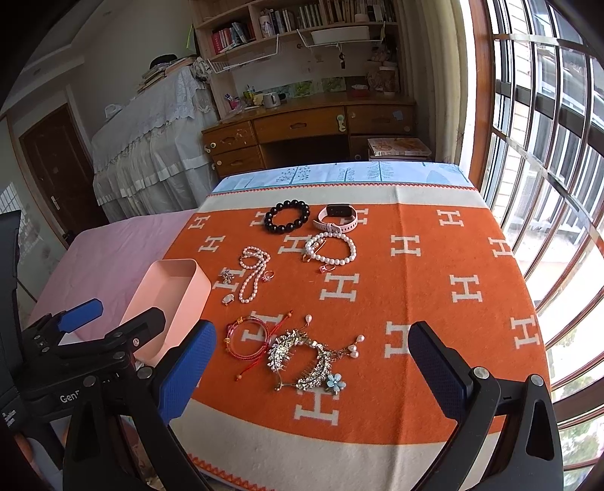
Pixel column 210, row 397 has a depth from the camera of 0.224 m.
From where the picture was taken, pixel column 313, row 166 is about 0.576 m away.
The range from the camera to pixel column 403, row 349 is 0.229 m.
